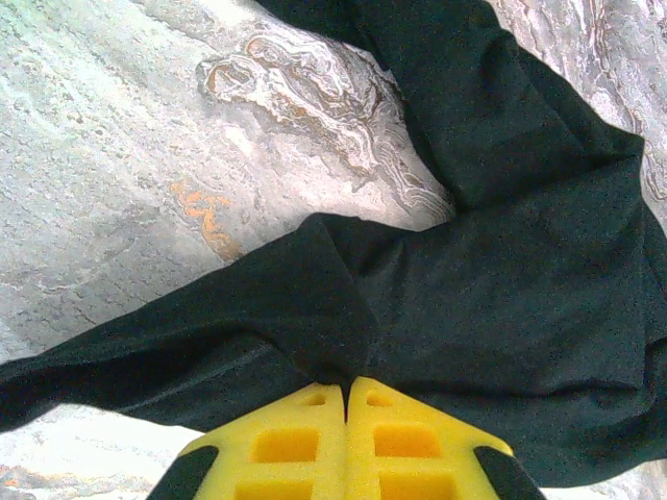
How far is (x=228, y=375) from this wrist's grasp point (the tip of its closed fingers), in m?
0.10

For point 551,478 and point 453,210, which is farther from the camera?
point 551,478

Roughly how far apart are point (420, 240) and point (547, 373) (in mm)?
125

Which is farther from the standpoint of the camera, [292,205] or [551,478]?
[551,478]

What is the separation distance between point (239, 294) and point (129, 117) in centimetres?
9.3

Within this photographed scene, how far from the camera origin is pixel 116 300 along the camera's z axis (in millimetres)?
182

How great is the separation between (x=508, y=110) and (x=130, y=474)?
0.28 m

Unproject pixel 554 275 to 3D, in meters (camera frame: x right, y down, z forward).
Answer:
(0.136, 0.016, 0.255)

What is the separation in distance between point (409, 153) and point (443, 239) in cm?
5.5

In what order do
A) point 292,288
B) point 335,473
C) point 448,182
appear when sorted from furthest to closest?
1. point 448,182
2. point 292,288
3. point 335,473

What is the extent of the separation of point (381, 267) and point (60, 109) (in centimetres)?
16.6

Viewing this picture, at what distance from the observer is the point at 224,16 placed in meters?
0.20

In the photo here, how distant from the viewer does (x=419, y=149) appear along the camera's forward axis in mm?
247

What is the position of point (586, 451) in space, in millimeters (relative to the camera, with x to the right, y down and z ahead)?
(179, 145, 292)

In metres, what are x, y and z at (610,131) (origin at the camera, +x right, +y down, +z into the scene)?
(0.199, -0.087, 0.297)

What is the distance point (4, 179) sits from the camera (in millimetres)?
163

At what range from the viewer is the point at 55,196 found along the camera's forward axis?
0.559ft

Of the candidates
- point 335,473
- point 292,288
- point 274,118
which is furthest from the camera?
point 274,118

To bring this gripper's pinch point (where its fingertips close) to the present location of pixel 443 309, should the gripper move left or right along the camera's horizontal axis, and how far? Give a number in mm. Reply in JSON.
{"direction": "right", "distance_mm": 60}

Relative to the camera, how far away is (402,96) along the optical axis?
0.792 feet

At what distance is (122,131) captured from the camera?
0.590ft

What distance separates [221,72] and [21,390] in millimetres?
160

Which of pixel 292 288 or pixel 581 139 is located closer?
pixel 292 288

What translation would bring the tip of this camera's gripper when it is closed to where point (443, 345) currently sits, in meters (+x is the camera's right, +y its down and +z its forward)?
(0.061, 0.022, 0.152)

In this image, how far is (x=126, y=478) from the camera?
0.19 metres

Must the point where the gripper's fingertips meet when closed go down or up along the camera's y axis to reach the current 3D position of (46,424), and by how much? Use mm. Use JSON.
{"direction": "down", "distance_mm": 39}

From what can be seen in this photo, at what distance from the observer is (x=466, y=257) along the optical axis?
24.3cm
